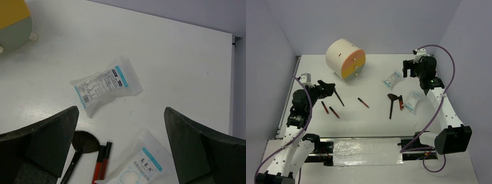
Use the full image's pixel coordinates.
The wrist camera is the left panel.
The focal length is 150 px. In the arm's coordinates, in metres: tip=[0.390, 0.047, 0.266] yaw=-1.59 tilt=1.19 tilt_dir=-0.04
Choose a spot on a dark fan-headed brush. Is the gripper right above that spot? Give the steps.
Dark fan-headed brush: pixel (85, 141)
Going straight down, the gripper lands at: (120, 128)
Gap right in the picture: about -0.082 m
Gap up in the picture: about -0.032 m
Picture right, in the arm's axes = (cos(yaw), sin(yaw)) = (cos(-1.59), sin(-1.59)) = (-0.019, -1.000)
Picture up, in the arm's axes = (-sin(yaw), cos(yaw)) = (1.000, -0.019)
Move = gap right * picture right + gap up * picture up = -0.082 * (-0.019, -1.000) + (-0.032) * (1.000, -0.019) = (-0.030, 0.083) m
Goal = tip + move = (0.390, 0.047) + (-0.030, 0.083) = (0.360, 0.130) m
Length of the move = sqrt((-0.030)^2 + 0.083^2) = 0.088 m
Lined up (within 0.02 m)? 0.088 >= 0.02, so no
